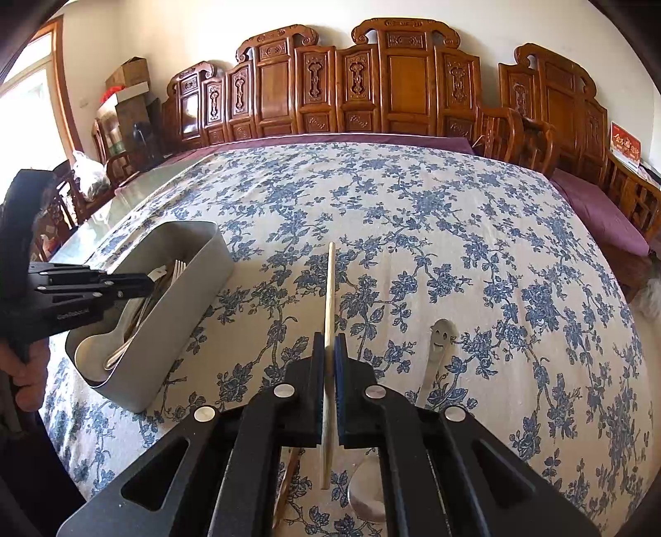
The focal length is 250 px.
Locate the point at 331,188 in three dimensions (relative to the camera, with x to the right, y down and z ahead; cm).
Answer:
(0.4, -14.4, 38.9)

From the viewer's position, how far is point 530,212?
0.31m

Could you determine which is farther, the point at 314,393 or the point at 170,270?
the point at 170,270

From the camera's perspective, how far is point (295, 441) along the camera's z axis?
0.214 ft

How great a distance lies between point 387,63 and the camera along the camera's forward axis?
85.4cm

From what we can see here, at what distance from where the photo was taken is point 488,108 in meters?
0.64

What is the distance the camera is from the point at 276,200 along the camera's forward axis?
382mm

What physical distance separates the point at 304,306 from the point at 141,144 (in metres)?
1.96

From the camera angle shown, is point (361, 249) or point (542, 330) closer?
point (542, 330)

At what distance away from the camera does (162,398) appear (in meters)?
0.17

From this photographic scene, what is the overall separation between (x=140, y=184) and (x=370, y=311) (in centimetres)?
93.5

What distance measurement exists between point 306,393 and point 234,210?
35.4 centimetres

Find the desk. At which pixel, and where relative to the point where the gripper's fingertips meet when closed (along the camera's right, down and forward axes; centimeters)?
(455, 248), offset (14.1, -7.1, 13.2)

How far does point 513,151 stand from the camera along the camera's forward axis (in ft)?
1.60

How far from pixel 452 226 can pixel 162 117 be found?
7.130 ft

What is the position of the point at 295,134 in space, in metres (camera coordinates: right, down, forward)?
(-0.181, -0.773, 1.200)

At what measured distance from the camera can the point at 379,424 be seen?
6.9cm

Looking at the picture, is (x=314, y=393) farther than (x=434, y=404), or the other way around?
(x=434, y=404)
